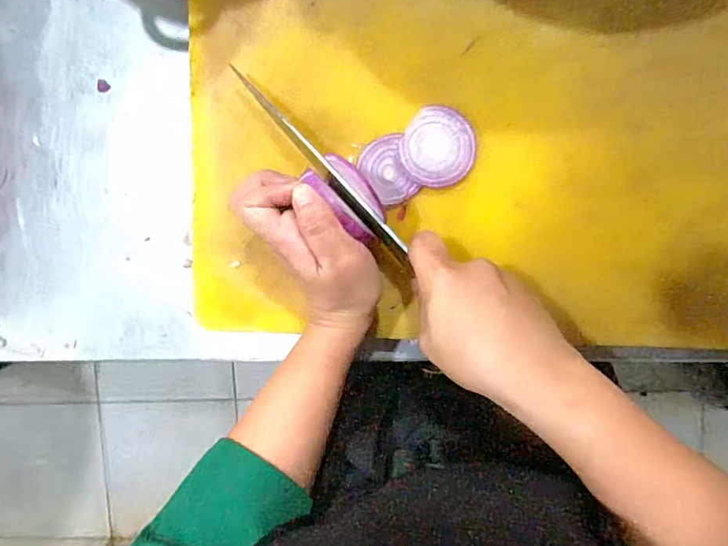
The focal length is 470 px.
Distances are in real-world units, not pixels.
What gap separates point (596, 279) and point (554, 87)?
14.3cm

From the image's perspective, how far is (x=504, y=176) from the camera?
347 mm

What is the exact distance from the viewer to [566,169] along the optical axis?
33.7 cm

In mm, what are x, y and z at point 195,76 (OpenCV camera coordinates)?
(-131, -153, 366)

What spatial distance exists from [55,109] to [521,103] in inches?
15.52

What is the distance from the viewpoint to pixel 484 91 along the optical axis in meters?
0.345

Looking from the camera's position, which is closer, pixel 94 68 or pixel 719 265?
pixel 719 265

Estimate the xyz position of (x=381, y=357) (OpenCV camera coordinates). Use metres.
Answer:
(0.015, 0.070, 0.388)

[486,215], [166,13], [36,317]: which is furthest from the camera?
[36,317]

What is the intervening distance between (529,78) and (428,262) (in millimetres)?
163

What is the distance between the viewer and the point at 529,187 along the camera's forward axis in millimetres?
343

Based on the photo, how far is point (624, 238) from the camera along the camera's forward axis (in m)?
0.330

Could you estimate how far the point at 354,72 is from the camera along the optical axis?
0.358 m

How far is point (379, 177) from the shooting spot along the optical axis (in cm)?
35.5

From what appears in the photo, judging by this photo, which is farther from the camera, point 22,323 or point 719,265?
point 22,323

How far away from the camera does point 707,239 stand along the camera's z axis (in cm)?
32.4

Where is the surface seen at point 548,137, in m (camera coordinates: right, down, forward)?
(0.136, -0.100, 0.337)

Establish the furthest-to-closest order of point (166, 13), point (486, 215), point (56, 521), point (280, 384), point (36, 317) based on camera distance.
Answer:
point (56, 521)
point (36, 317)
point (166, 13)
point (486, 215)
point (280, 384)

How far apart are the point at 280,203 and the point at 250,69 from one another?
0.443ft

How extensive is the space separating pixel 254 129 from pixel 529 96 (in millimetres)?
209

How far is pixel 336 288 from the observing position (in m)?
0.295

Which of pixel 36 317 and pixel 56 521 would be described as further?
pixel 56 521

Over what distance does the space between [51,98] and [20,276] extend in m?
0.162
